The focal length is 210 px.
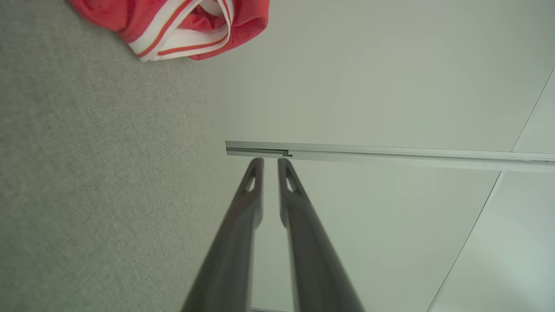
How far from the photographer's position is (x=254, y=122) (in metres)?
0.720

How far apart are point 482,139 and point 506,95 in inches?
5.76

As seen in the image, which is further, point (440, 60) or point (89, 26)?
point (440, 60)

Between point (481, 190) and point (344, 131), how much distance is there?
1.886ft

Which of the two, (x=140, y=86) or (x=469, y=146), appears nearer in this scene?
(x=140, y=86)

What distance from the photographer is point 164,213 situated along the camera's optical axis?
21.8cm

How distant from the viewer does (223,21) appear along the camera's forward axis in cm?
19.9

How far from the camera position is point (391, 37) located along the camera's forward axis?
57.8cm

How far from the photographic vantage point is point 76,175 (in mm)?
130

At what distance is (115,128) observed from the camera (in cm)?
15.8

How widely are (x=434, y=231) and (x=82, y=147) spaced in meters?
1.097

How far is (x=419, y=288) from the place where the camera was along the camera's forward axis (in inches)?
38.66

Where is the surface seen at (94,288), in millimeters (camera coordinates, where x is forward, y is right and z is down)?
(142, -128, 98)

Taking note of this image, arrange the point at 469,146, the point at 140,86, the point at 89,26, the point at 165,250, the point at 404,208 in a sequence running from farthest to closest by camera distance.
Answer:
the point at 404,208 → the point at 469,146 → the point at 165,250 → the point at 140,86 → the point at 89,26

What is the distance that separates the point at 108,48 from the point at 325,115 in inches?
23.94

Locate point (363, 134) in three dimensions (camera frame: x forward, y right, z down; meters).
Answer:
(0.701, 0.285, -0.051)

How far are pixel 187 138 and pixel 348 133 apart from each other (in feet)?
1.852

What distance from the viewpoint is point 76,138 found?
0.426 feet

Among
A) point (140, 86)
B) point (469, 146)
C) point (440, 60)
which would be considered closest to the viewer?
point (140, 86)

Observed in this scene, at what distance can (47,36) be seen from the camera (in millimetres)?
109

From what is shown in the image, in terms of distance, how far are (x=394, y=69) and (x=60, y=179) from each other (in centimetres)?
72.6

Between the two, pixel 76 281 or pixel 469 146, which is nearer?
pixel 76 281

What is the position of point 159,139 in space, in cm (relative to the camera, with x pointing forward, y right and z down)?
(21.0, -11.7, -1.1)
